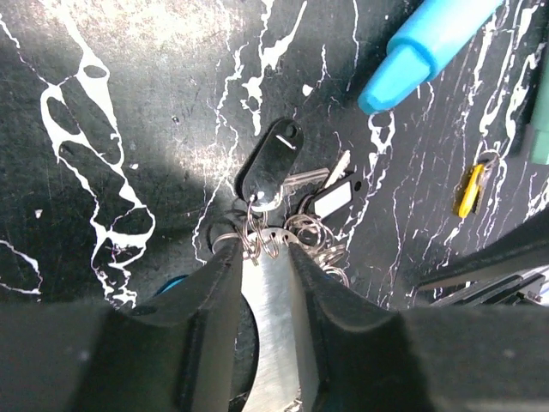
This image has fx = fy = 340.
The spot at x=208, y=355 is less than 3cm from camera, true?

no

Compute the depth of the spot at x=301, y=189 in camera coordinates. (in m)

0.193

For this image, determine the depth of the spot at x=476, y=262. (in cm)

15.8

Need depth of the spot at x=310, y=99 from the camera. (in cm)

17.4

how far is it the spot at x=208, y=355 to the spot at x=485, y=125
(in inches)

11.7

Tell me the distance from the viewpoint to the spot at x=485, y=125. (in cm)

27.4

